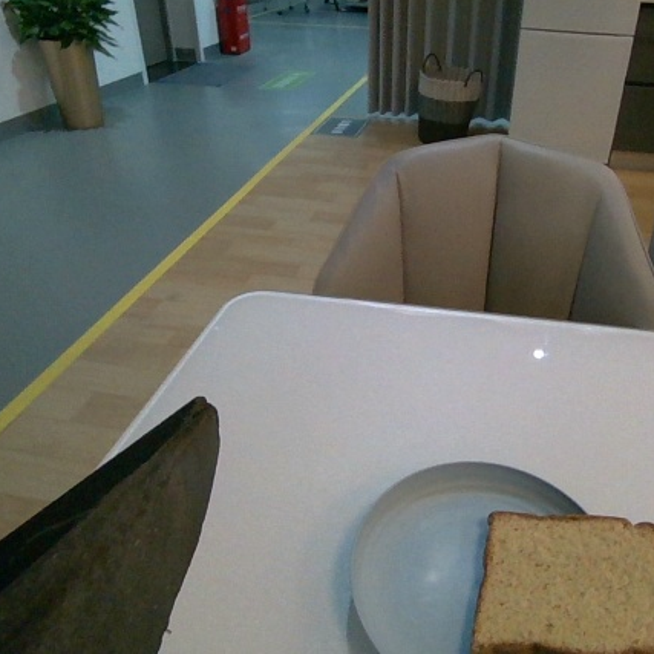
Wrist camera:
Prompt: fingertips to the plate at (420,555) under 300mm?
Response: No.

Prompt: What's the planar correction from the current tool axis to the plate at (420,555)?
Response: 1mm to the left; 347mm down.

